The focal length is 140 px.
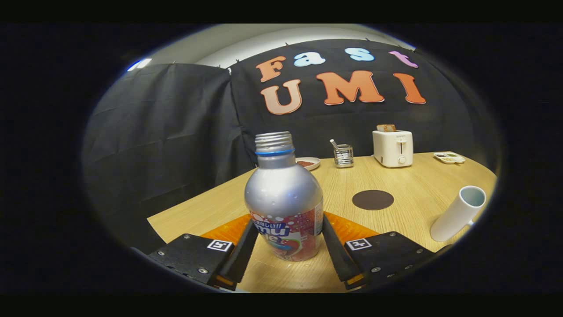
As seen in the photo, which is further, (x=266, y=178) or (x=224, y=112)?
(x=224, y=112)

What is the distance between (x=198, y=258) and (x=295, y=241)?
0.081m

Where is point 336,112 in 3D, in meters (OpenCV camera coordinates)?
(0.317, -0.373, 0.814)

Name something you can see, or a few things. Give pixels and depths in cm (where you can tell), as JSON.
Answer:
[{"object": "small wire holder", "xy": [343, 155]}, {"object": "aluminium juice bottle", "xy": [284, 197], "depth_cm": 9.5}, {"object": "white toaster", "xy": [393, 147], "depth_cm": 42.7}, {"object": "white cup", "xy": [459, 213]}, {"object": "wooden table", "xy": [409, 184]}, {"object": "dark round coaster", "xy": [372, 199], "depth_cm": 30.3}]

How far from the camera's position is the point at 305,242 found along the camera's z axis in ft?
0.371

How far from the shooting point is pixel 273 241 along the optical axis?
0.112 meters

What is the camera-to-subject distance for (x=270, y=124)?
1087 mm

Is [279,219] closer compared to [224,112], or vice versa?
[279,219]

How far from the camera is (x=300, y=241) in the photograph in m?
0.110

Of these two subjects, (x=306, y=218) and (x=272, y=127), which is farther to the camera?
(x=272, y=127)

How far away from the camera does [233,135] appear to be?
1.143 meters

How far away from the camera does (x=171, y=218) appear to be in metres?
0.321

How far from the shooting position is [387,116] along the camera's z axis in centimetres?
65.4

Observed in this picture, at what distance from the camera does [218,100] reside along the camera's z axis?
1.014m

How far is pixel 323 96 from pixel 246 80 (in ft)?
2.412

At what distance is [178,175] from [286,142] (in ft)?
3.188

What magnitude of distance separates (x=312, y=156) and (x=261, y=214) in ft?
3.048

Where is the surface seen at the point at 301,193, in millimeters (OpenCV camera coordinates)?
(11, 24, 99)
